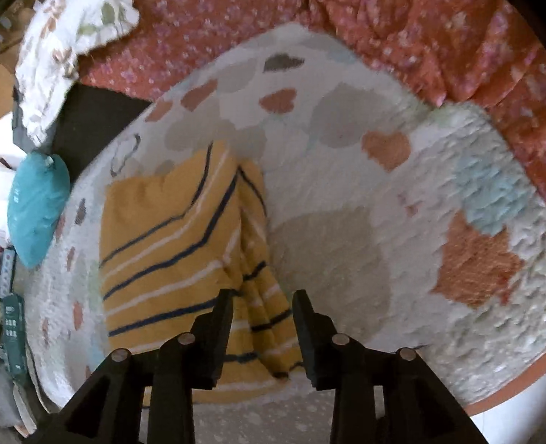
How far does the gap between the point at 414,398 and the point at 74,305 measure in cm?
51.9

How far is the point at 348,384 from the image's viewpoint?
0.052 metres

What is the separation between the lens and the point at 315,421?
13.1 centimetres

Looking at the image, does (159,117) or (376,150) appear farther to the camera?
(159,117)

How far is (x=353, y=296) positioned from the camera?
16.6 cm

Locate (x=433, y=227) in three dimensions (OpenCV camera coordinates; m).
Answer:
(0.137, 0.003, 0.159)

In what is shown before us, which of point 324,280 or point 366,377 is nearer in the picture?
point 366,377

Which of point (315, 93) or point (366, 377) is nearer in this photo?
point (366, 377)

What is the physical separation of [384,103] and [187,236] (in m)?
0.267

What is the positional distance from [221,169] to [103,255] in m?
0.171

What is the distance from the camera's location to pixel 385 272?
0.162 meters

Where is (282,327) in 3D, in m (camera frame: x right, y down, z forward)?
(0.008, 0.076, 0.151)

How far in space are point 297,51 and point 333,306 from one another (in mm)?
415

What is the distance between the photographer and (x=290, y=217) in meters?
0.218

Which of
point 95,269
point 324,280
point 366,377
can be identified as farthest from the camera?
point 95,269

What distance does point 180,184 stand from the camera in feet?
0.704

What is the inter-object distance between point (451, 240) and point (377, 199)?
7.8 cm

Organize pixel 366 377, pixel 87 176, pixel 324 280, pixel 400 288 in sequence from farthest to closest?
pixel 87 176 → pixel 324 280 → pixel 400 288 → pixel 366 377

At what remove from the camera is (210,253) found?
6.39 inches

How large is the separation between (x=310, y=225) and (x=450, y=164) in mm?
161

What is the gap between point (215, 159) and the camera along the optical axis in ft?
0.691

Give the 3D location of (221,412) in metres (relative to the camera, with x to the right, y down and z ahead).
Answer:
(-0.048, 0.183, 0.159)

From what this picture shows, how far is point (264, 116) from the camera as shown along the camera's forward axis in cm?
28.8
